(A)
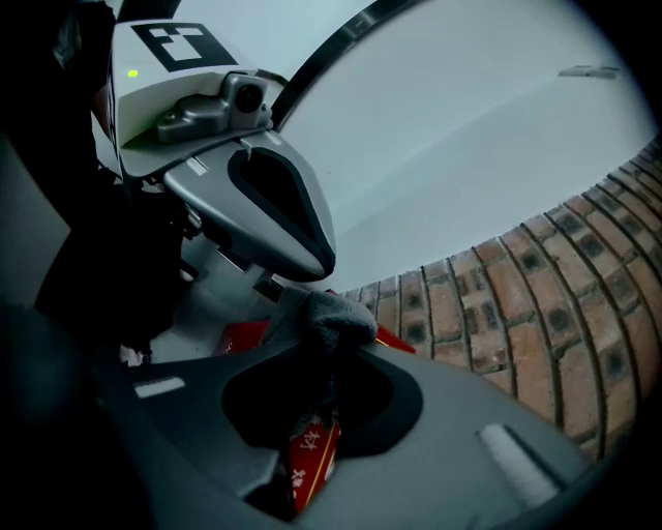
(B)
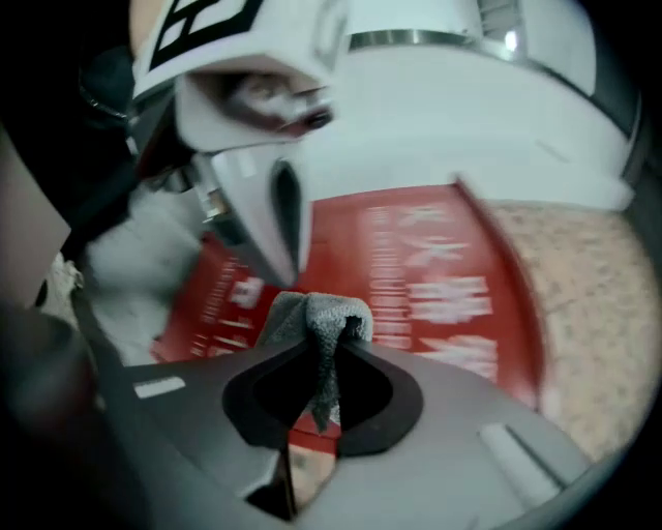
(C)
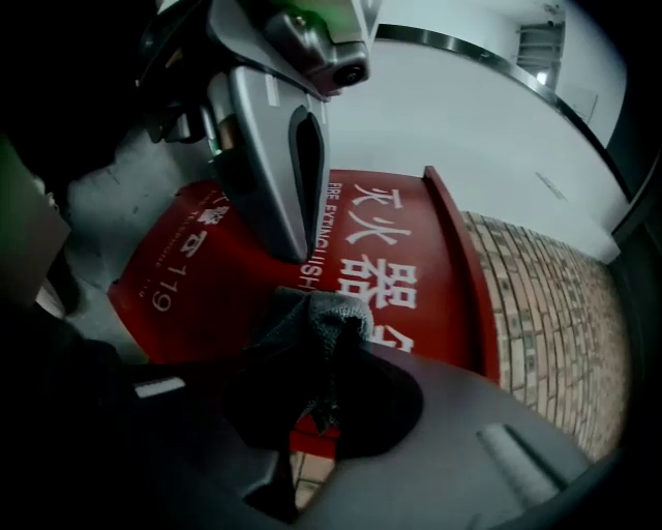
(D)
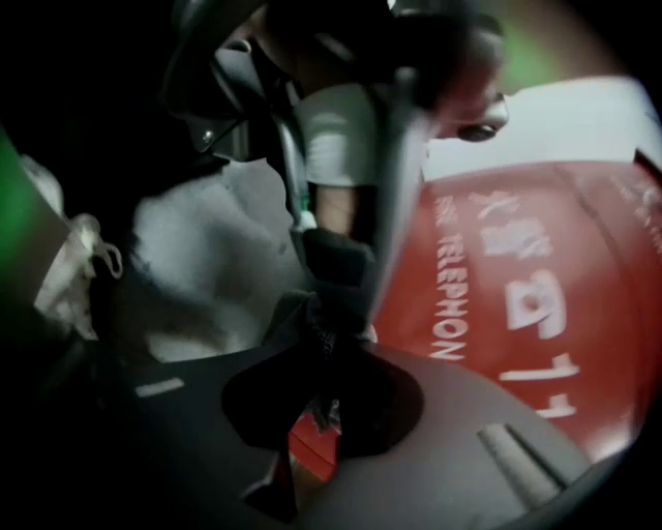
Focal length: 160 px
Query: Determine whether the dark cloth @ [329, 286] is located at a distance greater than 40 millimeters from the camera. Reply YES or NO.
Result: YES
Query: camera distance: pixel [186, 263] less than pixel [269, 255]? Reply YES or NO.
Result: YES
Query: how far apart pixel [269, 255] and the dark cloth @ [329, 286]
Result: 154 millimeters
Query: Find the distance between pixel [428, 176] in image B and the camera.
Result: 399 millimeters
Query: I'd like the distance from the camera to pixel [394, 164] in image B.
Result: 388 millimeters
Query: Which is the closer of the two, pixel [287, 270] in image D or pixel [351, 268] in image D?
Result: pixel [351, 268] in image D
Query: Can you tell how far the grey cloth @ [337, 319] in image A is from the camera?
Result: 99 millimeters
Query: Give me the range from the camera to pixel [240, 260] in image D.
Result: 169 millimeters
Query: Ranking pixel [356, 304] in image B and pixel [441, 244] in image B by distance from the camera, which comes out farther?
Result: pixel [441, 244] in image B
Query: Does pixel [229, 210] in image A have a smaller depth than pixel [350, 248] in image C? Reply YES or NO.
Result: YES
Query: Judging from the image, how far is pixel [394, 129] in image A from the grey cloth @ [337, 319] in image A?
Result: 422 millimeters
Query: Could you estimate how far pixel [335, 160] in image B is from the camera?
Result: 434 millimeters
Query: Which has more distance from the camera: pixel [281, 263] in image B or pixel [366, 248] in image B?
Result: pixel [366, 248] in image B
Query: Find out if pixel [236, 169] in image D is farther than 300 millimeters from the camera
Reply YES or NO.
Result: NO
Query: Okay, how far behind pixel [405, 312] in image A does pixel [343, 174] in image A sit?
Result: 116 millimeters
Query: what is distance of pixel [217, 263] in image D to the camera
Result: 149 millimeters
